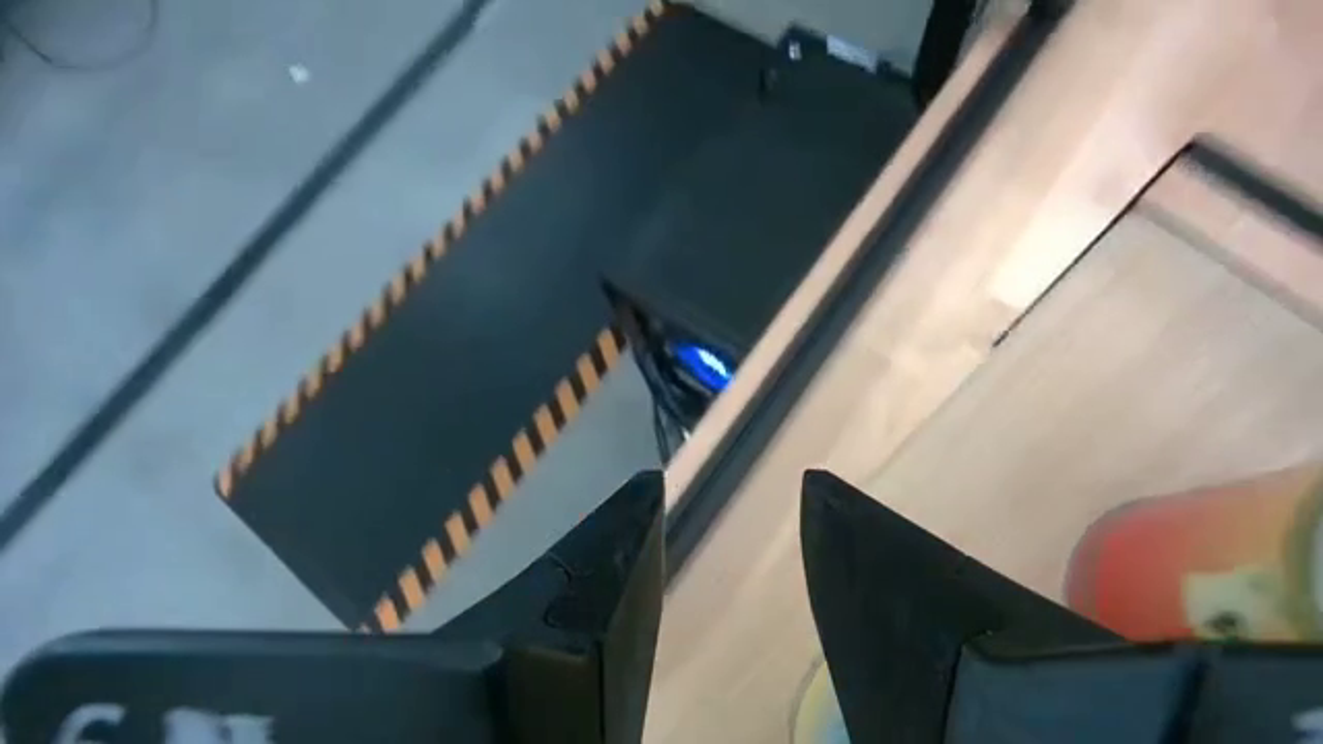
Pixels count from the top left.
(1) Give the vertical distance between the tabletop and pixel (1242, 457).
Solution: 0.000m
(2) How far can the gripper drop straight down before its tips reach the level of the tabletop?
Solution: 0.108m
